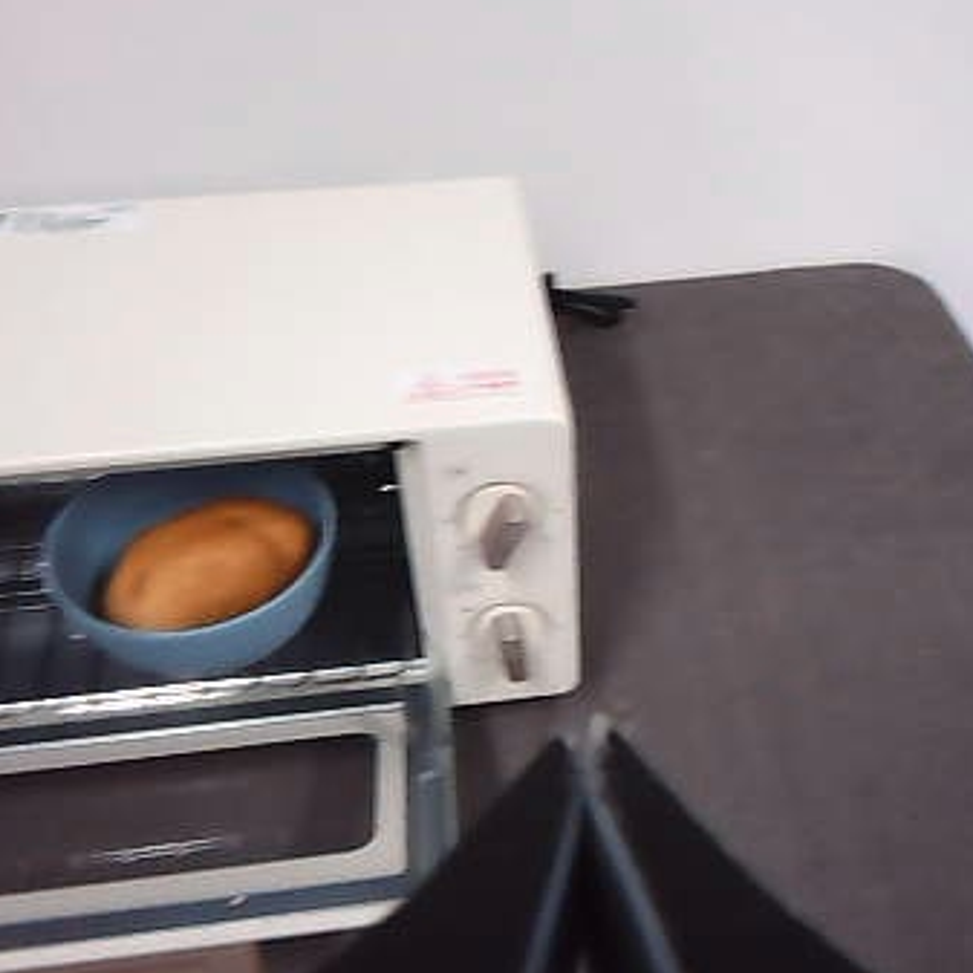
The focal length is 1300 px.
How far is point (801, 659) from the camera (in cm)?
70.5
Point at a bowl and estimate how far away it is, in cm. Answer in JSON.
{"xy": [290, 616], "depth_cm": 58.7}
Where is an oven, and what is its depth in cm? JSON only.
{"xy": [142, 293], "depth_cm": 59.1}
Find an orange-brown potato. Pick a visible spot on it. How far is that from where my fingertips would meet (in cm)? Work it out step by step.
Where the fingertips would meet: at (593, 766), depth ≈ 13.4 cm
Orange-brown potato: at (203, 564), depth ≈ 57.1 cm
Ahead = object depth − fingertip depth = 57.1 − 13.4 = 43.7 cm
Right of the fingertips ≈ -17.1 cm
Down from the fingertips ≈ -0.4 cm
Total distance = √(ahead² + right² + down²) = √(43.7² + (-17.1)² + (-0.4)²) = 46.9 cm
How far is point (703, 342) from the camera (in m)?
0.922
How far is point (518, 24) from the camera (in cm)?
82.5
